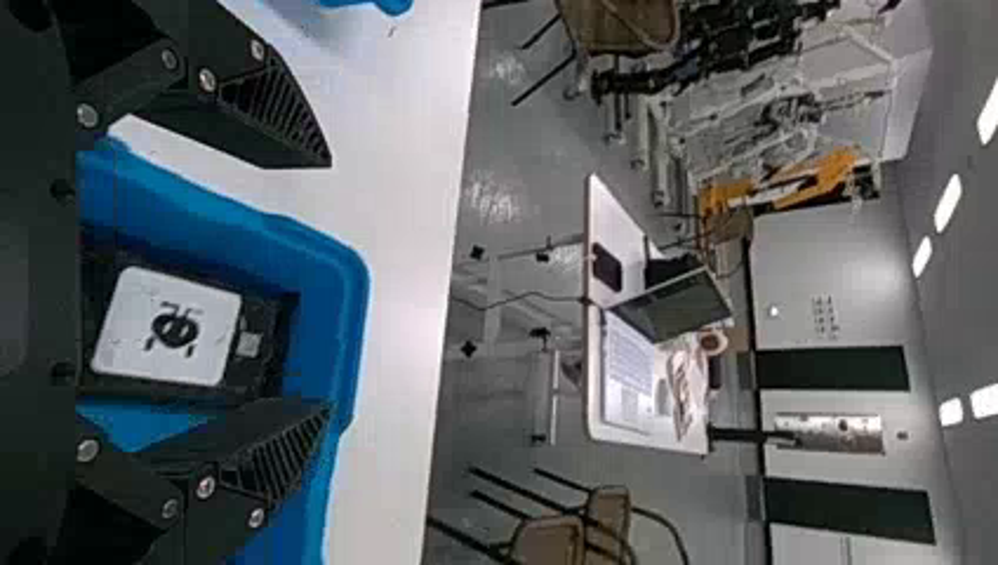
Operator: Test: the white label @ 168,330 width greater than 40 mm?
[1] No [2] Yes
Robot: [2]
